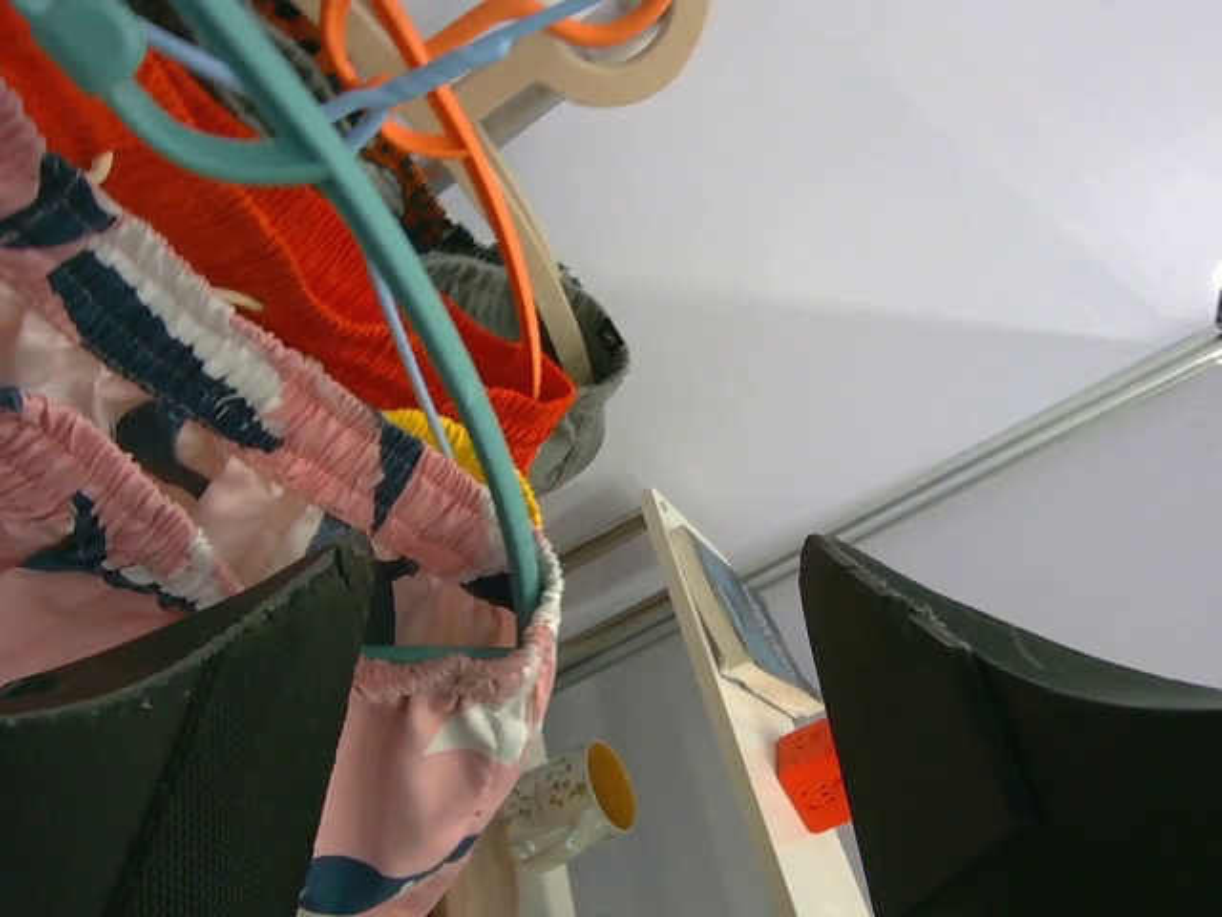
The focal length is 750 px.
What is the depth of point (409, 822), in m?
0.195
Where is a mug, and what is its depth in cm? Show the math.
Position in the image: (569, 803)
Opposite edges: (545, 764), (586, 846)
Apparent span = sqrt((586 - 545)^2 + (846 - 764)^2) = 92 px
Physical span ≈ 8.2 cm
Distance from the camera = focal length * physical span / apparent span = 750 * 8.2 / 92 = 66.8 cm
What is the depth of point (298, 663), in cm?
10.9
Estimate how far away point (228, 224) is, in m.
0.235
